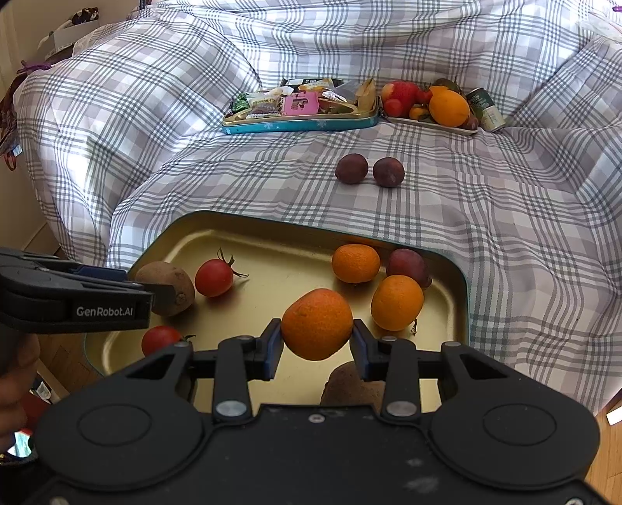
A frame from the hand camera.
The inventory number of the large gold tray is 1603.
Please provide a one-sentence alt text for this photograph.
A black robotic gripper holds an orange citrus fruit above a gold tray of assorted produce on a plaid cloth.
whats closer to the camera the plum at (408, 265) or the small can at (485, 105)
Looks like the plum.
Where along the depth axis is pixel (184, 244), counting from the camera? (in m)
Looks like 0.313 m.
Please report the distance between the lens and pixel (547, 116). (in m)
Somewhere near 0.351 m.
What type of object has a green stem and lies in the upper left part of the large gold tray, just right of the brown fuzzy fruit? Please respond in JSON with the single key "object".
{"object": "tomato"}
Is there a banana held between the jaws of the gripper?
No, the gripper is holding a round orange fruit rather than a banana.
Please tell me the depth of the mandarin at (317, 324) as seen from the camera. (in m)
The mandarin at (317, 324) sits about 0.121 m away.
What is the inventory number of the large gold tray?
The inventory number of the large gold tray is 1603.
